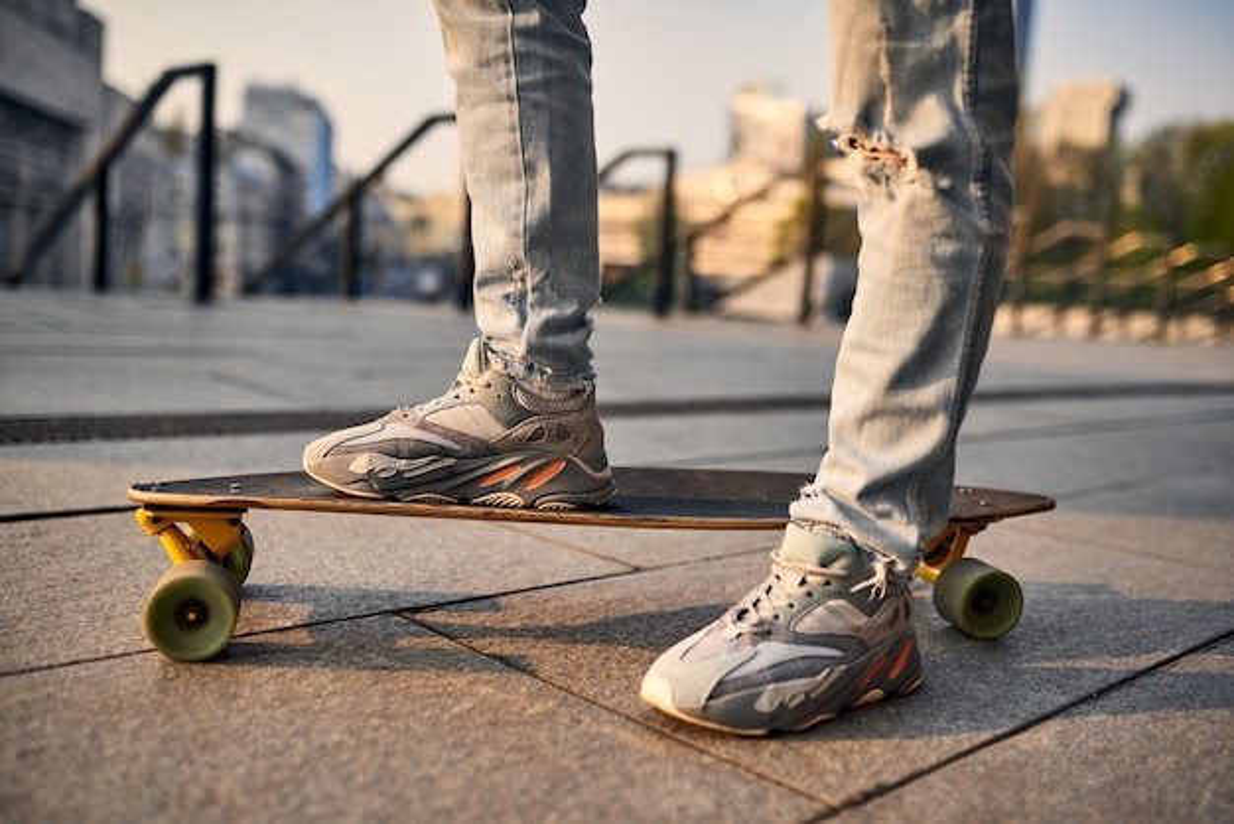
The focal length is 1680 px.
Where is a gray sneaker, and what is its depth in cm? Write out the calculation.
Location: (474, 446)
Opposite edges: (304, 454), (600, 442)
Apparent size = sqrt((600 - 304)^2 + (454 - 442)^2) = 296 px
Real size ≈ 28.6 cm
Depth = focal length * real size / apparent size = 1680 * 28.6 / 296 = 162.3 cm
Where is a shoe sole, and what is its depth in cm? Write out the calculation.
Location: (491, 481)
Opposite edges: (314, 478), (614, 481)
Apparent size = sqrt((614 - 314)^2 + (481 - 478)^2) = 300 px
Real size ≈ 29.0 cm
Depth = focal length * real size / apparent size = 1680 * 29.0 / 300 = 162.4 cm
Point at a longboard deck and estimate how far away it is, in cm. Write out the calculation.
Location: (625, 507)
Opposite edges: (129, 491), (1051, 507)
Apparent size = sqrt((1051 - 129)^2 + (507 - 491)^2) = 922 px
Real size ≈ 91.2 cm
Depth = focal length * real size / apparent size = 1680 * 91.2 / 922 = 166.2 cm
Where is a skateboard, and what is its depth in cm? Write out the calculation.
Location: (641, 499)
Opposite edges: (160, 539), (1051, 507)
Apparent size = sqrt((1051 - 160)^2 + (539 - 507)^2) = 892 px
Real size ≈ 84.8 cm
Depth = focal length * real size / apparent size = 1680 * 84.8 / 892 = 159.7 cm
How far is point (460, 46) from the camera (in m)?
1.634
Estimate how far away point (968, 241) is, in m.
1.387
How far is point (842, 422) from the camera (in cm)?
143.0
